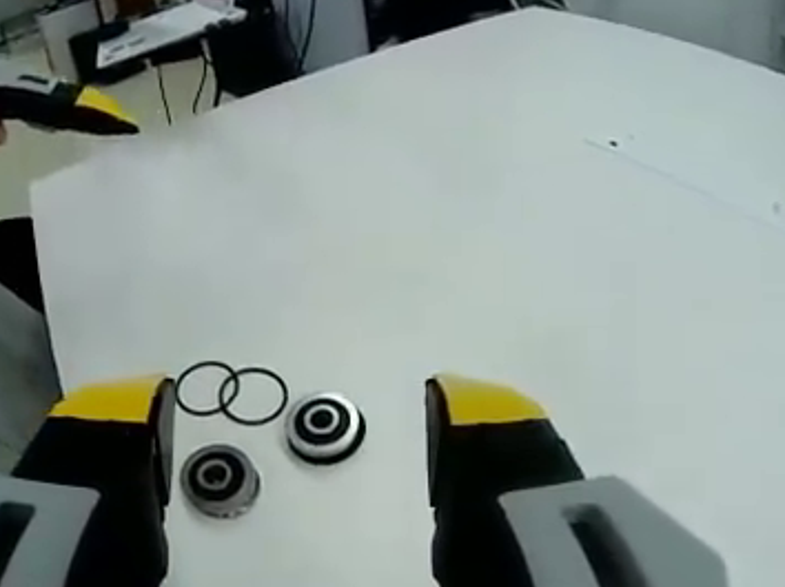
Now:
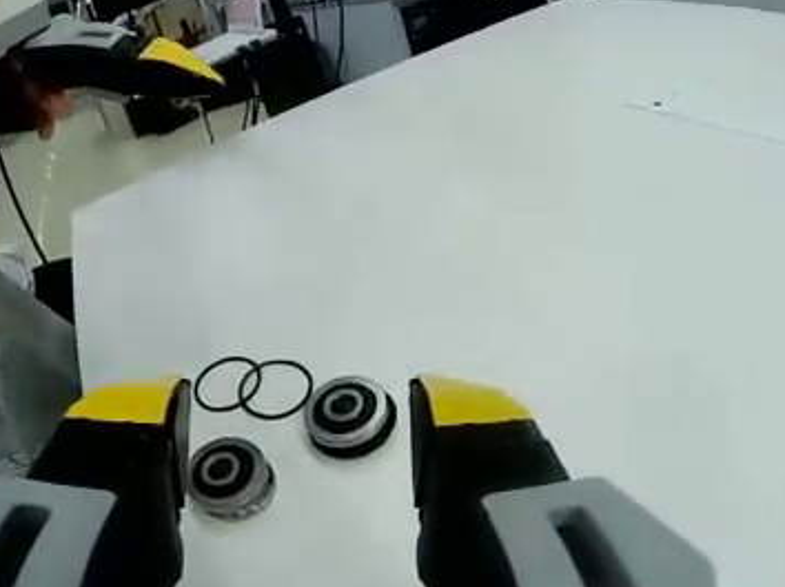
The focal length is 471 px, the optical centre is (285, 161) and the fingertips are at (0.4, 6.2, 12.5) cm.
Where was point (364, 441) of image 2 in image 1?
[340, 451]
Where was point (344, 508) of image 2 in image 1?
[326, 513]
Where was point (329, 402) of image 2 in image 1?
[308, 415]
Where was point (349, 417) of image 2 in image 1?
[327, 430]
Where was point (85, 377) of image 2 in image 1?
[63, 373]
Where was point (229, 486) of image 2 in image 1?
[223, 490]
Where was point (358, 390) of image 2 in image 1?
[333, 406]
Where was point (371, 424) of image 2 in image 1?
[346, 436]
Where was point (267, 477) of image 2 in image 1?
[254, 482]
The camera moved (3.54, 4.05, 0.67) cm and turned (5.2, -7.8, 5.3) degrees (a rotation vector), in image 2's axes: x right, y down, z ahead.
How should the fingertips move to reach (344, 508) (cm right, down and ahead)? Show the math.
Match in image 1: (326, 513)
Lens distortion: too large to triangulate
Estimated depth ≈ 16.6 cm
Right of the camera ≈ 2.6 cm
Down from the camera ≈ 15.4 cm
From the fingertips = (right, down, depth) - fingertips = (2.6, 15.4, 16.6) - (0.4, 6.2, 12.5) = (2.2, 9.2, 4.1) cm
Between the fingers? no
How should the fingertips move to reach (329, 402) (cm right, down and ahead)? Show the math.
Match in image 1: (308, 415)
Lens distortion: significant, but it mostly cancels in the depth
With the camera's turn undone = (308, 415) rotated by (-5.2, 7.8, -5.3) degrees = (404, 473)
Shift in x = 404 - 329 = 75 px
Pixels from centre = 404 - 285 = 119 px
Depth = (focal length · move right - pixels from centre · move ahead) / shift = (471 · 3.54 - 119 · 0.67) / 75 = (1667.34 - 79.73) / 75 = 1587.61 / 75 = 21.2 cm
Right of the camera ≈ 2.2 cm
Down from the camera ≈ 12.0 cm
From the fingertips = (right, down, depth) - fingertips = (2.2, 12.0, 21.2) - (0.4, 6.2, 12.5) = (1.8, 5.8, 8.7) cm
Between the fingers? no
